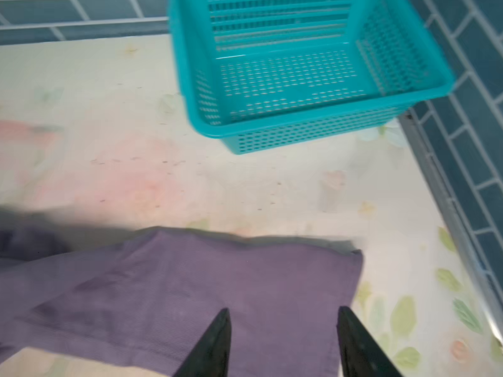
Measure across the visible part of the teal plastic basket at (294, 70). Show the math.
Physical span ~ 35.6 cm
Edges: (178, 76), (452, 76)
Span in pixels = 452 - 178 = 274 px
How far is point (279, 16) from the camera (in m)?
0.372
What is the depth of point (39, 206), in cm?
28.8
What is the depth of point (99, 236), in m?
0.282
